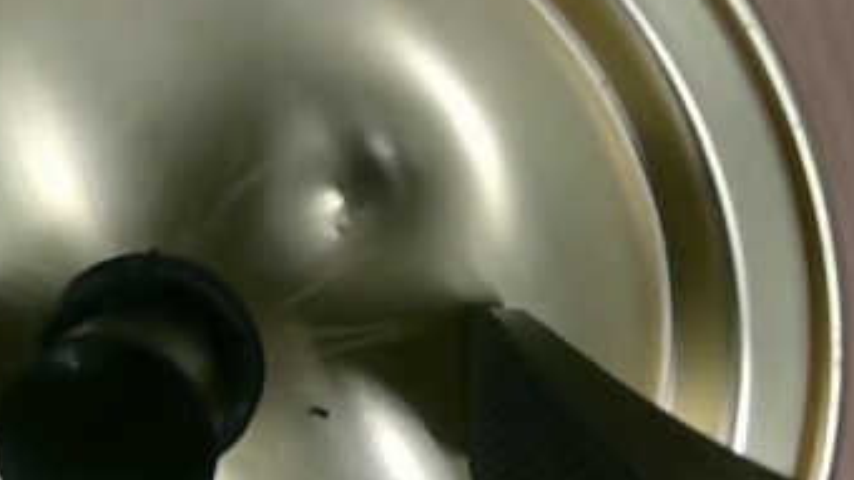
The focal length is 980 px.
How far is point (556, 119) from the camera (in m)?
0.123
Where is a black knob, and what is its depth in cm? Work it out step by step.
Pixel: (141, 388)
Opposite edges: (38, 355), (219, 453)
Size in the image = sqrt((219 - 38)**2 + (453 - 355)**2) = 206 px
Physical size ~ 2.1 cm
Distance from the camera = focal length * physical size / size in the image = 980 * 2.1 / 206 = 10.0 cm
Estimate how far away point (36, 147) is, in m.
0.128
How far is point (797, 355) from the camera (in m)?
0.120
